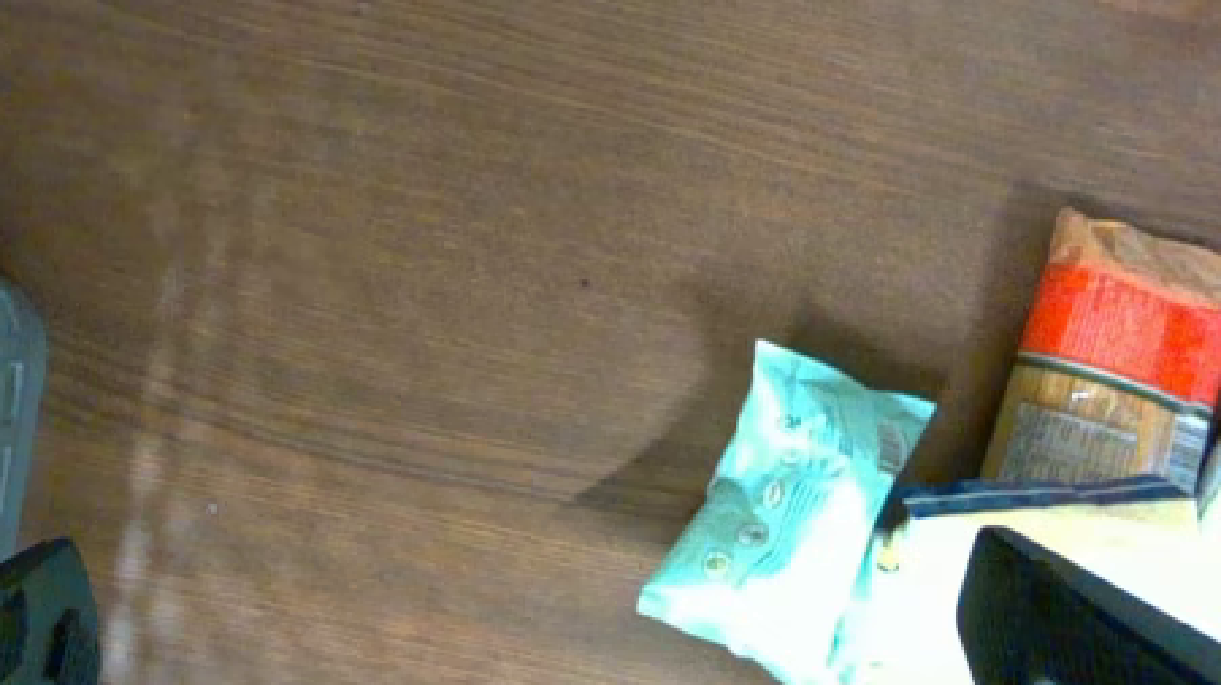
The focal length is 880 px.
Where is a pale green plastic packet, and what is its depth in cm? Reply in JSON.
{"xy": [762, 572], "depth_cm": 33.2}
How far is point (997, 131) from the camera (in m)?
0.393
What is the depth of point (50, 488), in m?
0.362
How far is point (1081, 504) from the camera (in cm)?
31.2
